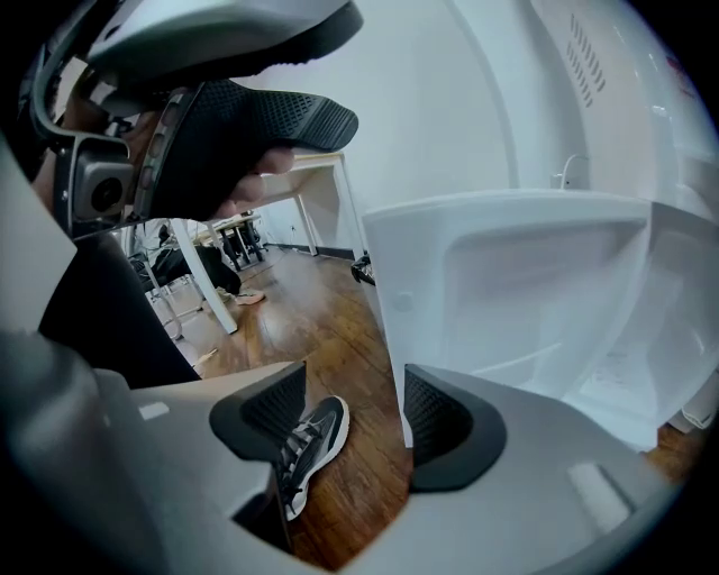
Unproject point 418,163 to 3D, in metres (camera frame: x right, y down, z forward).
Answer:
(0.150, -0.309, 0.368)

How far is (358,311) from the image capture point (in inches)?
26.61

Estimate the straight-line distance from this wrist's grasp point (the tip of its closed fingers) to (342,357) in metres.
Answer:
0.408

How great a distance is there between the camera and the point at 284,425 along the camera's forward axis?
6.6cm

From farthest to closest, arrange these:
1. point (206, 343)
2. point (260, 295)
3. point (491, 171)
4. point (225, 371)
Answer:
point (260, 295) > point (206, 343) > point (225, 371) > point (491, 171)

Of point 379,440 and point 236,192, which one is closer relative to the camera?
point 236,192

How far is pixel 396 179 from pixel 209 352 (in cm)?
102.4

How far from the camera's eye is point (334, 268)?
1236 millimetres

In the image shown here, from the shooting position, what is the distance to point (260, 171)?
7.7 cm

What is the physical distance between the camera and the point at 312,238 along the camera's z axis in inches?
68.88

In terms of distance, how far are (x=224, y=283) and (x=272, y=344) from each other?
681mm

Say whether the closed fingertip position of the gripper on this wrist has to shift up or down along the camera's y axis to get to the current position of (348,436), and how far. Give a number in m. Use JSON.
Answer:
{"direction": "down", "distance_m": 0.257}

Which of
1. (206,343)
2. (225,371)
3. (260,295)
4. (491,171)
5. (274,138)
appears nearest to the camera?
(274,138)

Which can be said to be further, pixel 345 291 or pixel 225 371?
pixel 345 291

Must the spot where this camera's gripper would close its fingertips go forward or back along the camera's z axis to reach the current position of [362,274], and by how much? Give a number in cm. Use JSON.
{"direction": "forward", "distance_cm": 22.6}

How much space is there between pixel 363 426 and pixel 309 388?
0.179 metres

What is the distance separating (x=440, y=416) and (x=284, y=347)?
0.621 meters

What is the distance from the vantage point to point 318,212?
147.1cm

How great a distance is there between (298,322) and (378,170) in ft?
2.154

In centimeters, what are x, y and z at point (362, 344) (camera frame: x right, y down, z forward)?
(0.7, 18.9, 51.2)

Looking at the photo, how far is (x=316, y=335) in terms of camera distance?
596 millimetres

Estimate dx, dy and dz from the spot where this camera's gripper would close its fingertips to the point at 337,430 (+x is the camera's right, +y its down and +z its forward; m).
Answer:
(-0.037, 0.234, 0.161)

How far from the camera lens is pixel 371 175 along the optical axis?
20.02 inches

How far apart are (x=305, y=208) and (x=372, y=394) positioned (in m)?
1.762

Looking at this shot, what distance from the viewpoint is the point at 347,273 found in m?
1.096

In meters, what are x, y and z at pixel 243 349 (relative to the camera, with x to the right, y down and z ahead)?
(-0.475, 0.269, 0.584)

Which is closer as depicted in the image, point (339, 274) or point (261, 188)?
point (261, 188)
